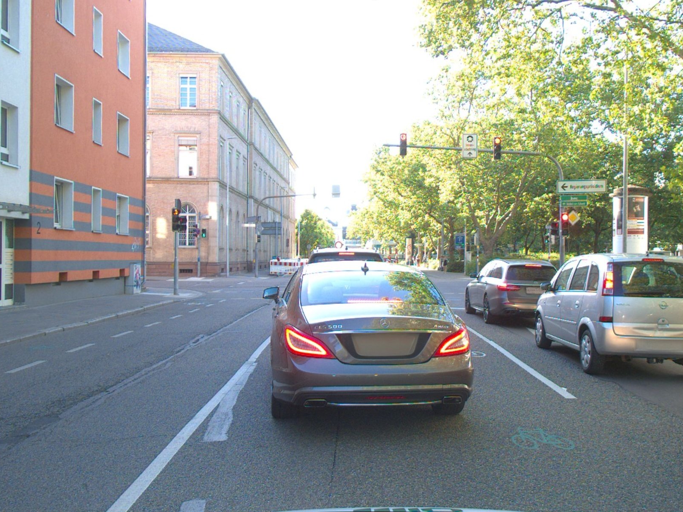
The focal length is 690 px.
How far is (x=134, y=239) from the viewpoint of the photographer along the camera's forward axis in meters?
26.4

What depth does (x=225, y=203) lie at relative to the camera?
4730 cm

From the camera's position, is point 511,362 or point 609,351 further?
point 511,362

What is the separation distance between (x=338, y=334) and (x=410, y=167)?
201 feet

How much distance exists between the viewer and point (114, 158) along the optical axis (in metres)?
24.2

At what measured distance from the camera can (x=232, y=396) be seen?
7.66 metres

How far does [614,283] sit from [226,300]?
55.4 ft

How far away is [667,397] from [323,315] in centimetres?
446

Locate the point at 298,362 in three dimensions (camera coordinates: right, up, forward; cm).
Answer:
(-35, -83, 563)

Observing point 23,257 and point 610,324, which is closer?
point 610,324

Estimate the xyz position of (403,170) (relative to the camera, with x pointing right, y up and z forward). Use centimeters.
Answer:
(663, 872, 7313)

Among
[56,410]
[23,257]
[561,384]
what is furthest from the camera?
[23,257]

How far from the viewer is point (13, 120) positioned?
694 inches

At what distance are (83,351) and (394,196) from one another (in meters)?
63.6

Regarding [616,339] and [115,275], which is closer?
[616,339]

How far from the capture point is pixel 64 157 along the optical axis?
791 inches

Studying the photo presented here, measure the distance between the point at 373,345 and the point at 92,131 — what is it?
62.1 feet

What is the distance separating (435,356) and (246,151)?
51.8m

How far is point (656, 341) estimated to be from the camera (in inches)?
345

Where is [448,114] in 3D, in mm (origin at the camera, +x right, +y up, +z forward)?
(7499, 9455, 47891)

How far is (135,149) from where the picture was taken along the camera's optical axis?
26.3 m

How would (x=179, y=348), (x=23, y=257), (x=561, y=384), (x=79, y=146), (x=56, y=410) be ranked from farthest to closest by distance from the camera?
(x=79, y=146) > (x=23, y=257) > (x=179, y=348) > (x=561, y=384) > (x=56, y=410)

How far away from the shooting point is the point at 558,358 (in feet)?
34.7
